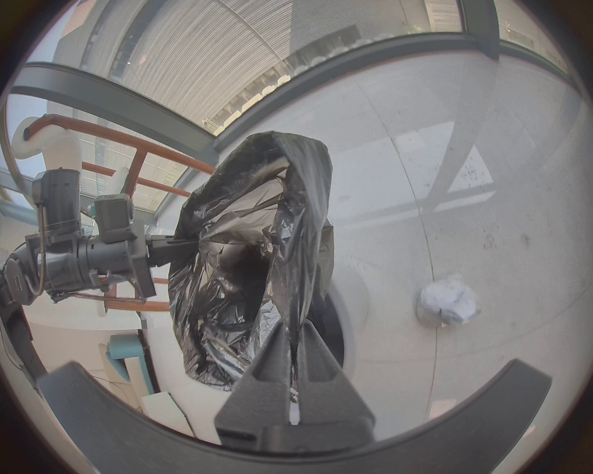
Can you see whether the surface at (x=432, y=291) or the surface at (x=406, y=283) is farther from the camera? I think the surface at (x=406, y=283).
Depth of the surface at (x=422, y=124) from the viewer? About 27.0 cm.
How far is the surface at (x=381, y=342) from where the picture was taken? I'd estimate 28.3 cm.
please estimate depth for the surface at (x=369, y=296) 31.5 cm, roughly.
